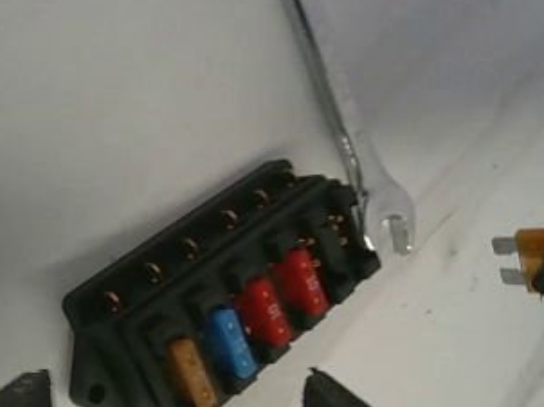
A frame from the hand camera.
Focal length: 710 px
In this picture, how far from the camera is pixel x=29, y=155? 0.183m.
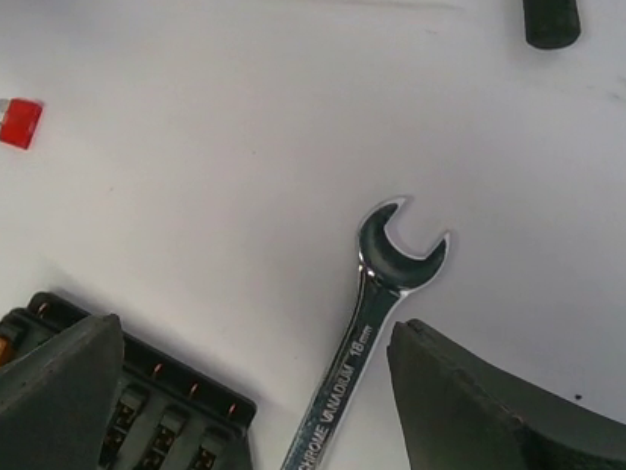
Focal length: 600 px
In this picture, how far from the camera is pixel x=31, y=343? 0.192m.
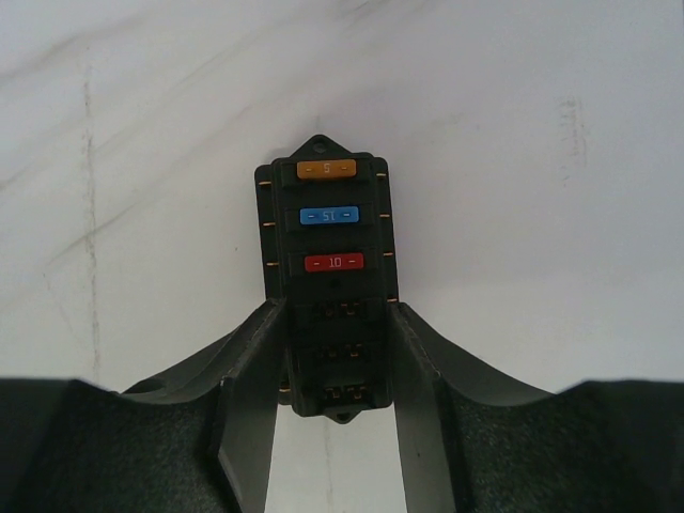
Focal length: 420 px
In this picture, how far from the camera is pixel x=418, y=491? 0.084m.
